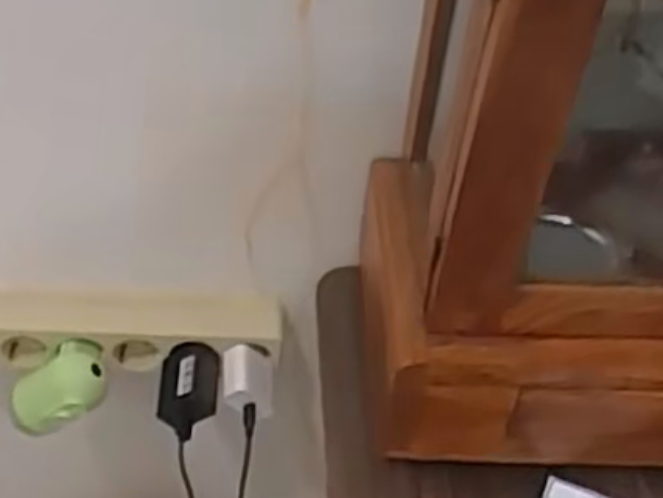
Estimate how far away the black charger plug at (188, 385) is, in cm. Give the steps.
Endpoints: (195, 342), (183, 441)
Actual span ≈ 7.7 cm
Apparent span = sqrt((195 - 183)^2 + (441 - 342)^2) = 100 px
Focal length ≈ 950 px
Depth = focal length * actual span / apparent span = 950 * 7.7 / 100 = 73.2 cm
